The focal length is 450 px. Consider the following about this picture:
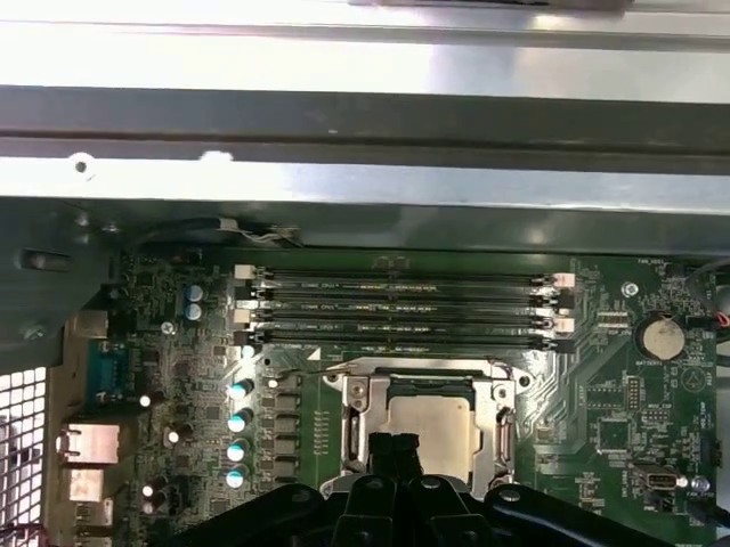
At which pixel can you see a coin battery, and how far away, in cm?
[659, 335], 21.6 cm

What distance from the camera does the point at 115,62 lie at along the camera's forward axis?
0.07 meters

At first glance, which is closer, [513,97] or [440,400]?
[513,97]

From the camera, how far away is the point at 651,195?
0.07m

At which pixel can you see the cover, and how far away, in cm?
(363, 416), 21.4 cm

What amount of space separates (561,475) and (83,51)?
245 mm

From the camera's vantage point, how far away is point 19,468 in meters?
0.17

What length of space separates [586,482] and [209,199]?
0.23 metres

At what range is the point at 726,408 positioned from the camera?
23.3 cm

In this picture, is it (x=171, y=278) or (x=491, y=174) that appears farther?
(x=171, y=278)

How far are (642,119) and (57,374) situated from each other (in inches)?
8.72

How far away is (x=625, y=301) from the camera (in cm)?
22.3

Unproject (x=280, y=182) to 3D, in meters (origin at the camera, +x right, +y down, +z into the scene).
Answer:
(-0.014, -0.016, 0.076)

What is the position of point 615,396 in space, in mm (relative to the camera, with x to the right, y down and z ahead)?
(125, 58, 221)

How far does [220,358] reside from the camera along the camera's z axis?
0.729ft

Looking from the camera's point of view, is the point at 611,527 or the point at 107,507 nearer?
the point at 611,527

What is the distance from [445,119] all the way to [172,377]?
0.20m

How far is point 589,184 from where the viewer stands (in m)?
0.07

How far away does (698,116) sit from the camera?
7.5cm

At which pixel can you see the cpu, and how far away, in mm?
(441,423), 213 mm
